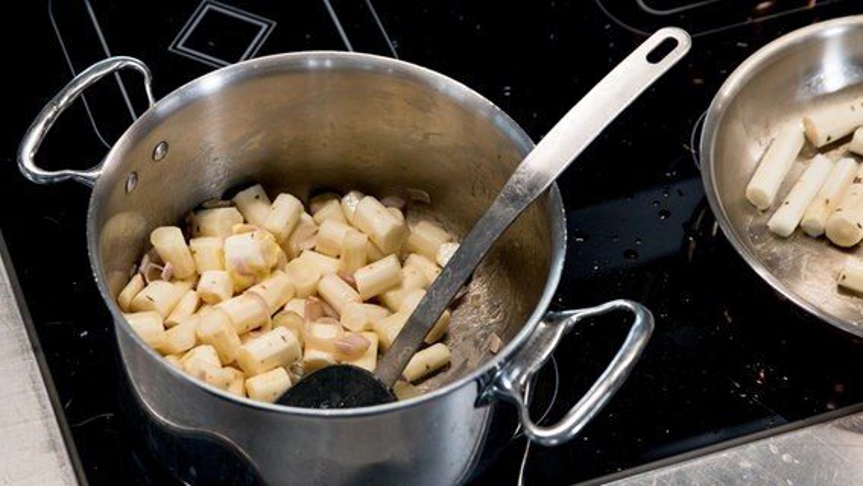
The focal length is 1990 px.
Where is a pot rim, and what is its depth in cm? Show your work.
Pixel: (333, 64)
Opposite edges: (101, 178), (565, 233)
Span in the image = √((565 − 101)² + (233 − 178)²) = 467 px
Actual span ≈ 24.7 cm
Distance from the camera = focal length × actual span ÷ span in the image = 1990 × 24.7 ÷ 467 = 105.3 cm
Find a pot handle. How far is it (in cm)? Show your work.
Pixel: (544, 350)
Opposite edges: (517, 407), (649, 312)
Span in the image = √((649 − 517)² + (407 − 312)²) = 163 px
Actual span ≈ 7.8 cm
Distance from the camera = focal length × actual span ÷ span in the image = 1990 × 7.8 ÷ 163 = 95.2 cm
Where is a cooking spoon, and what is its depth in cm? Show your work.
Pixel: (494, 225)
Opposite edges: (327, 407), (673, 28)
Span in the image = √((673 − 327)² + (407 − 28)²) = 513 px
Actual span ≈ 25.9 cm
Distance from the camera = focal length × actual span ÷ span in the image = 1990 × 25.9 ÷ 513 = 100.5 cm
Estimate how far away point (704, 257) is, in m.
1.142
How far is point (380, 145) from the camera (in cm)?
110.7
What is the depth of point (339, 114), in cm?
108.9
